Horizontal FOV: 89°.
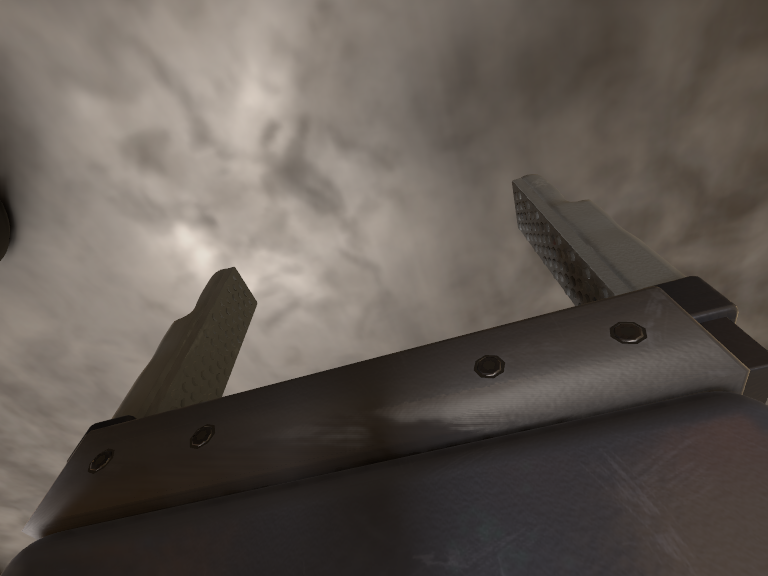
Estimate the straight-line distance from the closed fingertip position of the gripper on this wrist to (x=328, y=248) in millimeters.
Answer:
70

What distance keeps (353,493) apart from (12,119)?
232 mm

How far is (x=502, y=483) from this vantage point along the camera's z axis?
4.6cm

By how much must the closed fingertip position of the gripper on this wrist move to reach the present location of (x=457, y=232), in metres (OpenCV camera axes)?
(0.045, -0.014, 0.062)

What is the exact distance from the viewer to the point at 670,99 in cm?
18.2

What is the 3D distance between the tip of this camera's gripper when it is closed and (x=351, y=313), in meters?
0.10

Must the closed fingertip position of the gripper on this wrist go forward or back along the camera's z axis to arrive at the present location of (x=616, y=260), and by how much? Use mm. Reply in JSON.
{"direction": "back", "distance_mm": 66}

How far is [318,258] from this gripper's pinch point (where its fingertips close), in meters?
0.08

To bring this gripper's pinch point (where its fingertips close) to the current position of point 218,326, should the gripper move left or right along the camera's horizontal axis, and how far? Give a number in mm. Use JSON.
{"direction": "left", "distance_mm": 53}

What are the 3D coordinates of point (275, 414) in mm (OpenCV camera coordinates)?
(-19, 22, 67)

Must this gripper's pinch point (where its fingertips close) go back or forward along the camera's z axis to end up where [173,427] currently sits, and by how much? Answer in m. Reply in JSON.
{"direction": "back", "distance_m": 0.083}

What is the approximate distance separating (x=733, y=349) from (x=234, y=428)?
0.278 ft

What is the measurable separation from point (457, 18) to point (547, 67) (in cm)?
4.5

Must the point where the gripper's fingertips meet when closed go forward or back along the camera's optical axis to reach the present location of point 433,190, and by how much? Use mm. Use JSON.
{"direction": "forward", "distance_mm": 48}

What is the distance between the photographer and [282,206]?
8.07 inches

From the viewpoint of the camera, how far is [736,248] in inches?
9.00

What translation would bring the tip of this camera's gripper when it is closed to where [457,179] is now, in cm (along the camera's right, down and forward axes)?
(4.2, -3.9, 4.5)

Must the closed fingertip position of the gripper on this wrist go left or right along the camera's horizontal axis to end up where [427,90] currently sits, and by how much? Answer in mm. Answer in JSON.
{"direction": "right", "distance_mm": 24}

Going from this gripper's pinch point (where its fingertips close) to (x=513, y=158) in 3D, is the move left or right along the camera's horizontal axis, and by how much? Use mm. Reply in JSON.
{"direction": "right", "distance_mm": 68}

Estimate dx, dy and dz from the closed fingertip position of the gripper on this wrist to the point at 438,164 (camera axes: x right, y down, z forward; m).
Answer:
(0.031, -0.045, 0.040)
